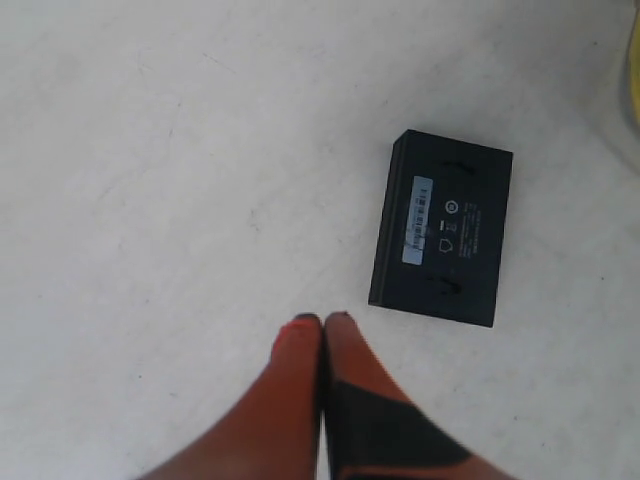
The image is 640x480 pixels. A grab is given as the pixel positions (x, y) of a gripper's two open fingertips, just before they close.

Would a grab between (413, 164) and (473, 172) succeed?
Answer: No

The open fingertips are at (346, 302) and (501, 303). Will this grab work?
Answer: Yes

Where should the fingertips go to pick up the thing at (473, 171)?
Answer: [[359, 216], [507, 245]]

